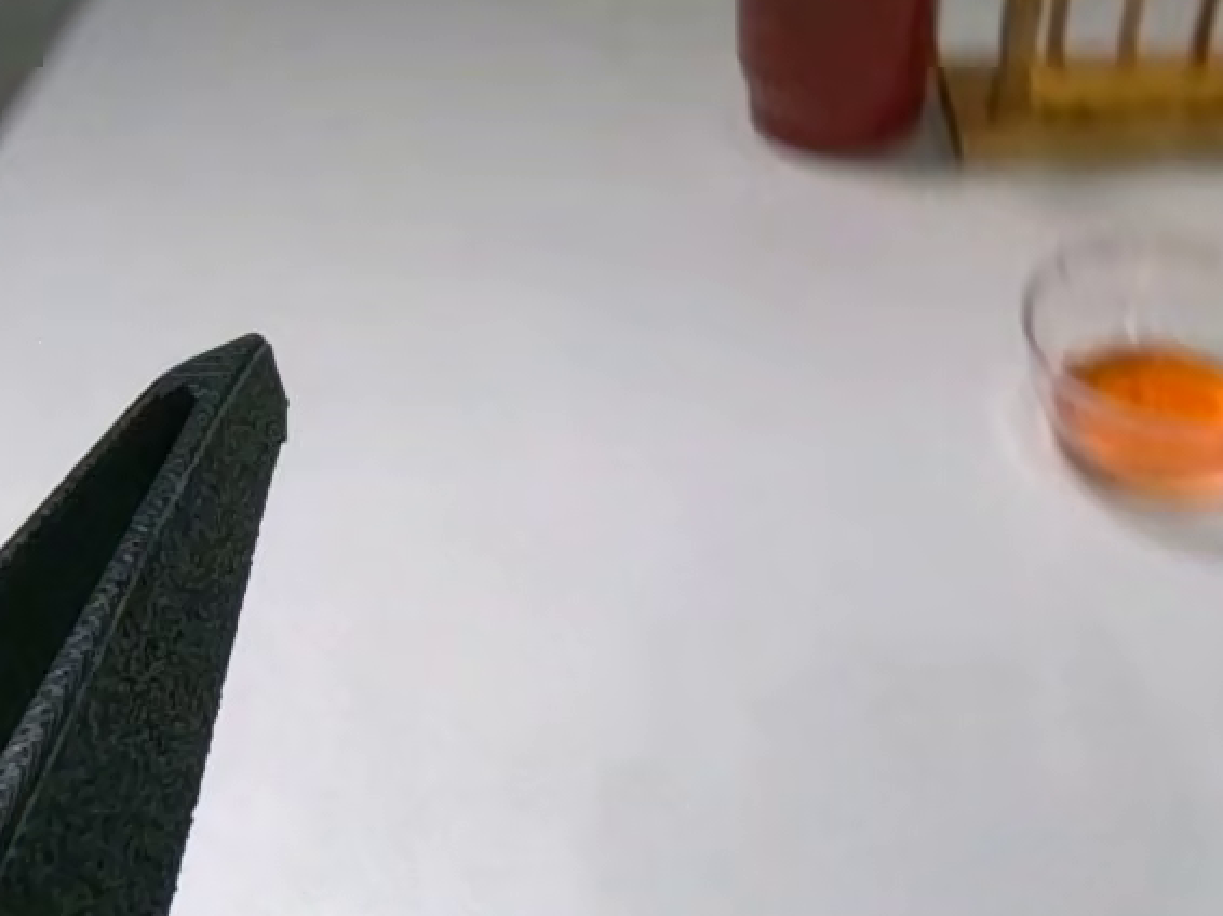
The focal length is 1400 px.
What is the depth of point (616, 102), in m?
0.58
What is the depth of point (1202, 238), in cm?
49.3
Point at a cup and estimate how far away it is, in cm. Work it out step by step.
Position in the image: (837, 1)
Edge pixels: (740, 7), (934, 7)
Span in the image = 934 - 740 = 194 px
Physical span ≈ 7.2 cm
Distance = focal length · physical span / span in the image = 1400 · 7.2 / 194 = 52.0 cm
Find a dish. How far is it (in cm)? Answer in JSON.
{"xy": [1180, 368], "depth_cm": 43.6}
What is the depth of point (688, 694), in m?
0.36
